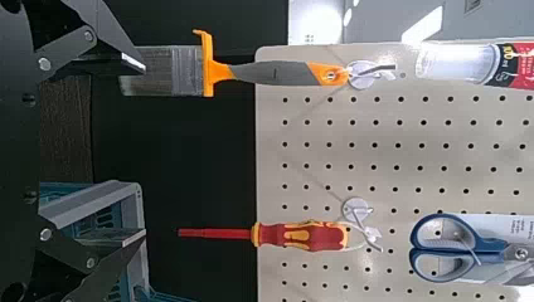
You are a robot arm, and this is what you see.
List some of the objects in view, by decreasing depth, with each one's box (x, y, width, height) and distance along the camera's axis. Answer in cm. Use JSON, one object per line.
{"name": "white pegboard", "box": [257, 44, 277, 258], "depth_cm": 34.8}
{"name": "red yellow screwdriver", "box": [178, 220, 171, 32], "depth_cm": 28.9}
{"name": "orange gray paintbrush", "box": [120, 30, 275, 67], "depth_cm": 27.8}
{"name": "blue scissors", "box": [409, 214, 125, 69], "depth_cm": 26.7}

